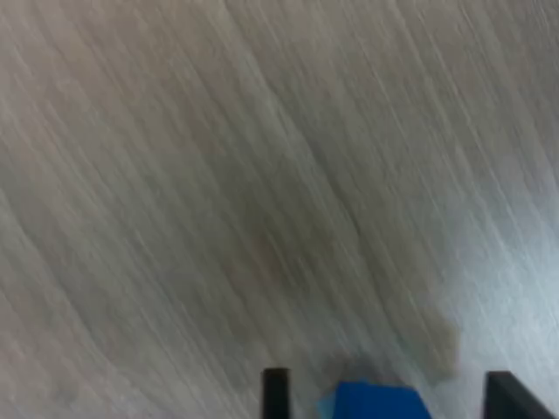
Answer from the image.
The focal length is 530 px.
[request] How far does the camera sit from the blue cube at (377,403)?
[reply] 6.3 in
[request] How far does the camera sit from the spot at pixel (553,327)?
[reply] 6.7 in
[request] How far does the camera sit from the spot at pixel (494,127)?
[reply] 6.1 in
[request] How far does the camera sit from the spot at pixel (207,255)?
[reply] 6.3 in
